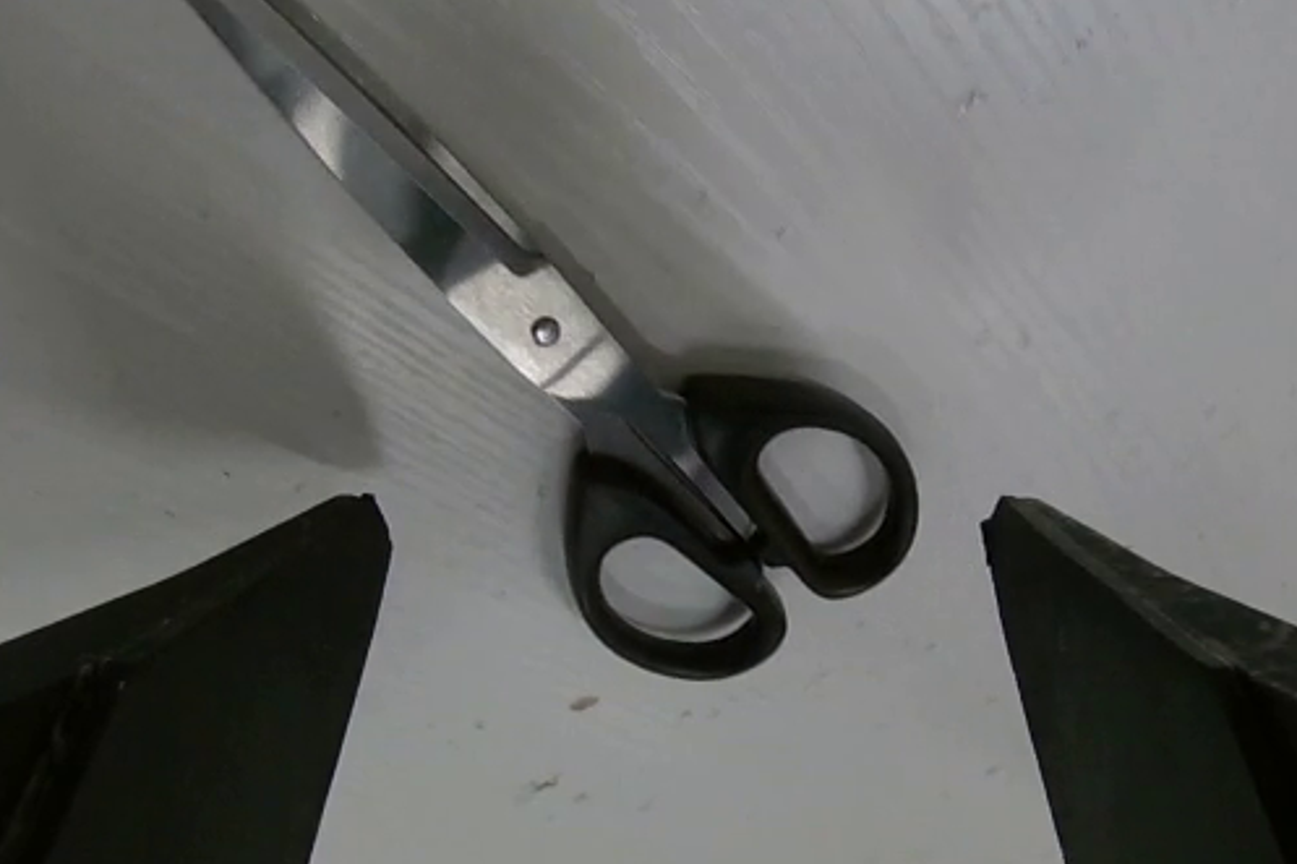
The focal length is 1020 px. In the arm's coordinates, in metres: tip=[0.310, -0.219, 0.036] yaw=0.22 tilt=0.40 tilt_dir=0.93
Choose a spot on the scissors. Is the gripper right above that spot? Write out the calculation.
Scissors: at (669, 473)
Spot straight below the gripper: (651, 436)
Gap right in the image ≈ 0.003 m
Gap up in the image ≈ -0.008 m
Image right, in the arm's axes = (cos(yaw), sin(yaw)) = (cos(0.22), sin(0.22)) = (0.976, 0.218)
Image up, in the arm's axes = (-sin(yaw), cos(yaw)) = (-0.218, 0.976)
Move = gap right × image right + gap up × image up = 0.003 × (0.976, 0.218) + (-0.008) × (-0.218, 0.976) = (0.005, -0.007) m
Goal = tip + move = (0.310, -0.219) + (0.005, -0.007) = (0.315, -0.226) m
Distance to move = √(0.005² + (-0.007)²) = 0.009 m
Lined up (within 0.02 m)? 0.009 < 0.02, so yes
